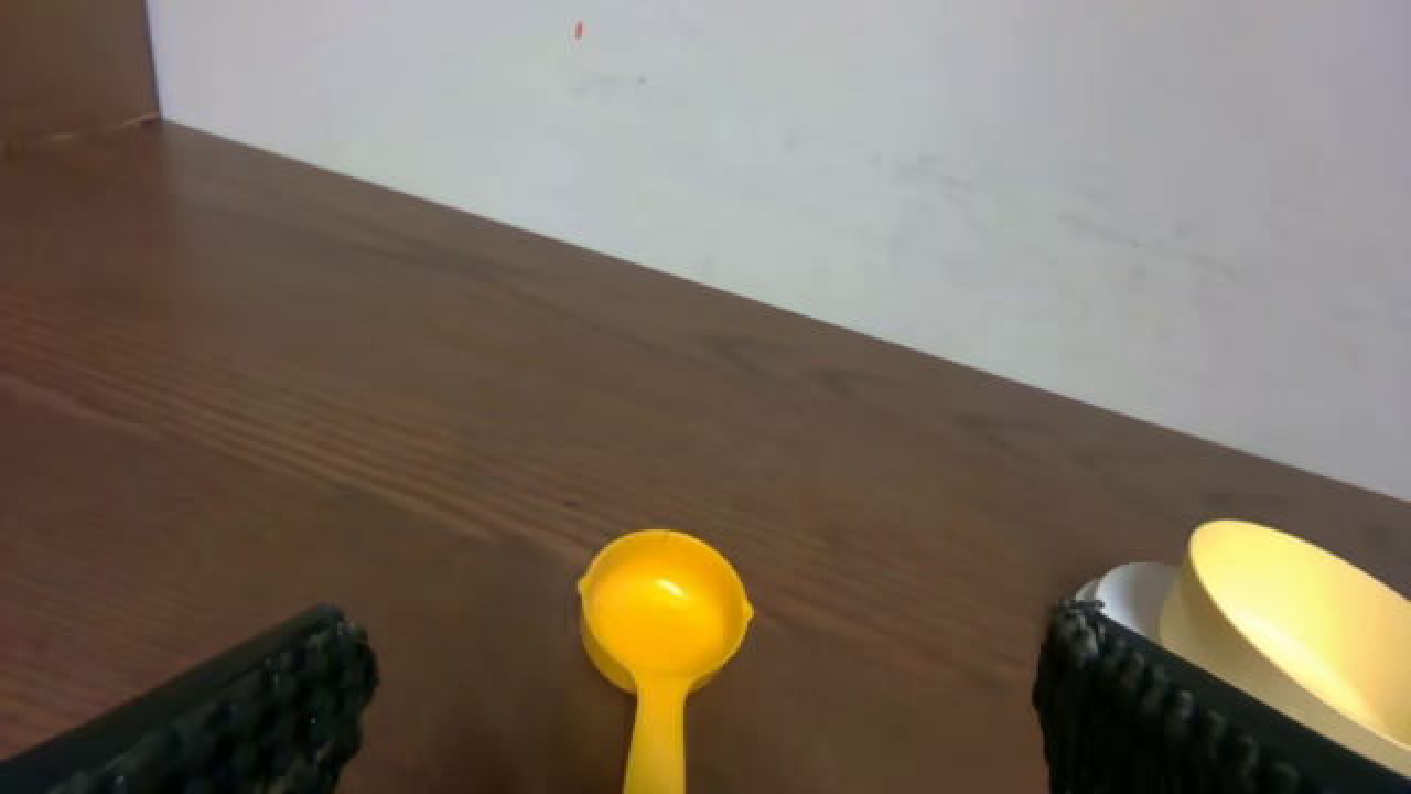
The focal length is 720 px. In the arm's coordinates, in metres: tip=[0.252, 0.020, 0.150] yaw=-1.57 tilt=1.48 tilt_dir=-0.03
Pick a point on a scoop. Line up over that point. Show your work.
Scoop: at (660, 601)
Where the gripper would land: below the picture
Offset right in the picture ≈ 0.021 m
Offset up in the picture ≈ 0.152 m
Picture right, in the arm's axes = (cos(yaw), sin(yaw)) = (cos(-1.57), sin(-1.57)) = (0.001, -1.000)
Picture up, in the arm's axes = (-sin(yaw), cos(yaw)) = (1.000, 0.001)
Move = offset right × picture right + offset up × picture up = 0.021 × (0.001, -1.000) + 0.152 × (1.000, 0.001) = (0.152, -0.021) m
Target = tip + move = (0.252, 0.020) + (0.152, -0.021) = (0.404, -0.001) m
Distance to move = √(0.152² + (-0.021)²) = 0.153 m
Already lined up (within 0.02 m)? 0.153 ≥ 0.02, so no
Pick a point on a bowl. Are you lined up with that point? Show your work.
Bowl: at (1301, 629)
Where the gripper would land: below the picture
Offset right in the picture ≈ 0.312 m
Offset up in the picture ≈ 0.159 m
Picture right, in the arm's axes = (cos(yaw), sin(yaw)) = (cos(-1.57), sin(-1.57)) = (0.001, -1.000)
Picture up, in the arm's axes = (-sin(yaw), cos(yaw)) = (1.000, 0.001)
Move = offset right × picture right + offset up × picture up = 0.312 × (0.001, -1.000) + 0.159 × (1.000, 0.001) = (0.159, -0.312) m
Target = tip + move = (0.252, 0.020) + (0.159, -0.312) = (0.411, -0.292) m
Distance to move = √(0.159² + (-0.312)²) = 0.350 m
Lined up (within 0.02 m)? 0.350 ≥ 0.02, so no
